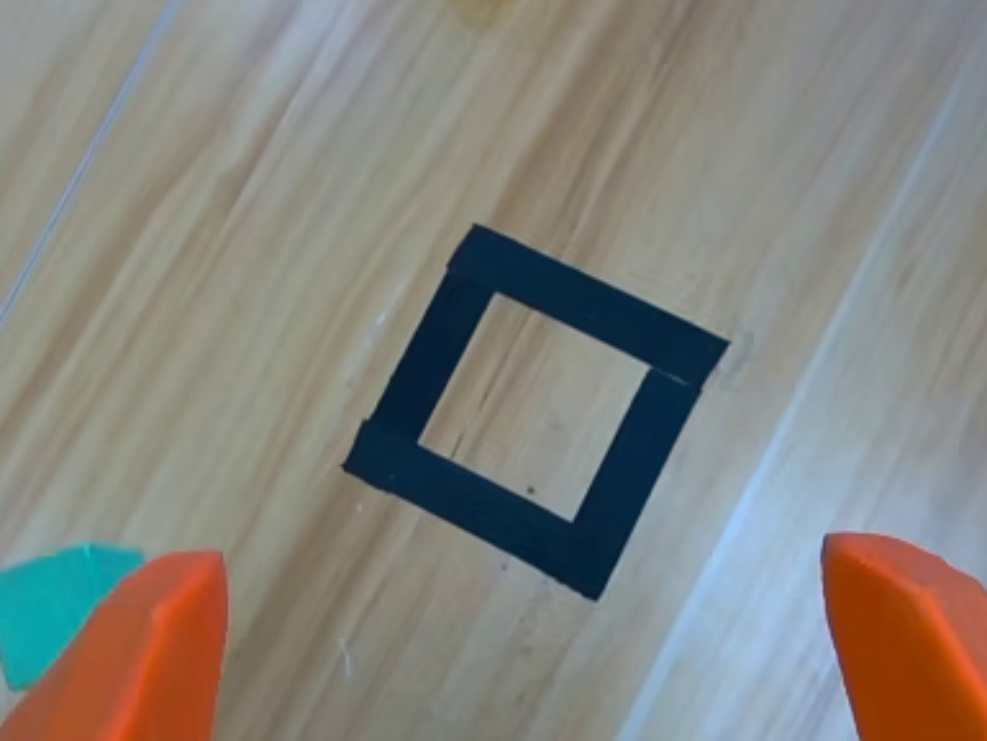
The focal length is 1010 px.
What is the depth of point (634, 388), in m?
0.353
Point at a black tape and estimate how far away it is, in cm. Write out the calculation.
Position in the image: (578, 552)
Edge pixels: (470, 532), (597, 280)
Apparent span = √((597 - 470)² + (532 - 280)²) = 282 px
Actual span ≈ 10.1 cm
Depth = focal length · actual span / apparent span = 1010 · 10.1 / 282 = 36.2 cm
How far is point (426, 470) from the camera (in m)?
0.362
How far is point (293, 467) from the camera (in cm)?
36.9
